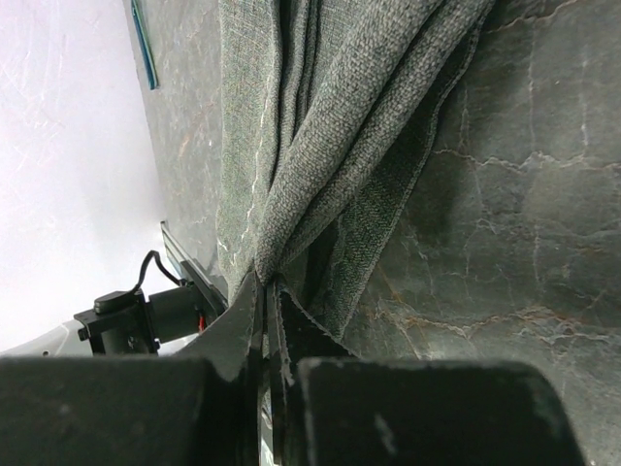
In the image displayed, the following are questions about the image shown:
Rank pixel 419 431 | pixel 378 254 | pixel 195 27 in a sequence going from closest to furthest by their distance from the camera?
pixel 419 431 → pixel 378 254 → pixel 195 27

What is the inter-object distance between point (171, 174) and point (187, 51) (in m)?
0.24

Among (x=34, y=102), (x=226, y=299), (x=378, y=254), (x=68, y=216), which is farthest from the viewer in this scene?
(x=68, y=216)

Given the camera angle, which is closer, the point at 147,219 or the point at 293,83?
the point at 293,83

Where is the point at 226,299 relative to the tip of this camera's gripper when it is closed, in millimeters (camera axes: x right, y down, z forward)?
(-76, 55, 302)

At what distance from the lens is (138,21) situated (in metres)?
0.51

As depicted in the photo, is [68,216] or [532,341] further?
[68,216]

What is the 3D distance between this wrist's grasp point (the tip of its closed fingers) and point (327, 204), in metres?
0.04

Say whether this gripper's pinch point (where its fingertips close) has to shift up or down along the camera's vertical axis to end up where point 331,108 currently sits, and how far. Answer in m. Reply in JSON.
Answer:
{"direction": "up", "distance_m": 0.051}

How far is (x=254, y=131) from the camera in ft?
0.72

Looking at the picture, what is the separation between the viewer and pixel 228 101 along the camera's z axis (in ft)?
0.77

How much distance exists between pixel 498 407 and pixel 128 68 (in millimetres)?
783

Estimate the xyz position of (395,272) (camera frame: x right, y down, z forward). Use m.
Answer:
(0.032, 0.015, 0.162)

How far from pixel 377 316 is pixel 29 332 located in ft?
2.52

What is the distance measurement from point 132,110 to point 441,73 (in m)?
0.70

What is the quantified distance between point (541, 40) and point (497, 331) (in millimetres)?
76

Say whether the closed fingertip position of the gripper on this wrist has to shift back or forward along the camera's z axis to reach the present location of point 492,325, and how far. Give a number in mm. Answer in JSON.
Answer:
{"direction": "back", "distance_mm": 22}

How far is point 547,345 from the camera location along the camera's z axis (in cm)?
11.2

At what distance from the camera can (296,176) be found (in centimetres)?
12.8

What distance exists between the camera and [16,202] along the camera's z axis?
25.74 inches

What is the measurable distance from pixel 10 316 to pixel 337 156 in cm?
79.4

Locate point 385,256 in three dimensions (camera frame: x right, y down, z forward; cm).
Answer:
(2.9, 0.9, 16.5)

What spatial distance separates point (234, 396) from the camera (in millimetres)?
45

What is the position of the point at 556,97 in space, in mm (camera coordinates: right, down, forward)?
(53, -29, 96)

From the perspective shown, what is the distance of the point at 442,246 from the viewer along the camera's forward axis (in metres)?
0.14

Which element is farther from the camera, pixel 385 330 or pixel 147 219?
pixel 147 219

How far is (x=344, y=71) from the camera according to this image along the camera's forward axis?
111 mm
